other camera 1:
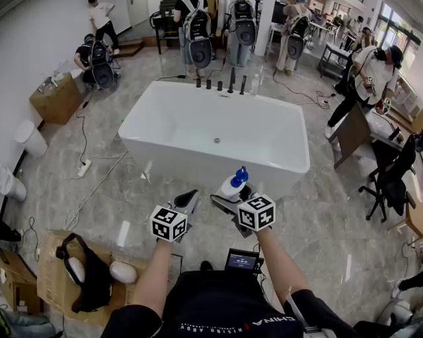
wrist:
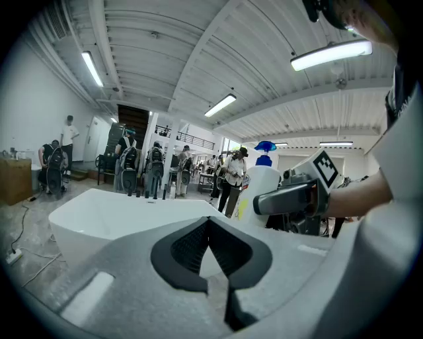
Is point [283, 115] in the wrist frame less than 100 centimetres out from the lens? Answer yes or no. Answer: No
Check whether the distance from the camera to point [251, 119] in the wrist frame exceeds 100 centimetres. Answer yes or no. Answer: Yes
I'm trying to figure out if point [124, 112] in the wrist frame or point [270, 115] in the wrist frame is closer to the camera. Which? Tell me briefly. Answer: That's point [270, 115] in the wrist frame.
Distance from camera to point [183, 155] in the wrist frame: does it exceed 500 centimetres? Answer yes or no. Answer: No
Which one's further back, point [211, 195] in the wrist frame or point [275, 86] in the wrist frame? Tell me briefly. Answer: Point [211, 195] in the wrist frame is deeper.
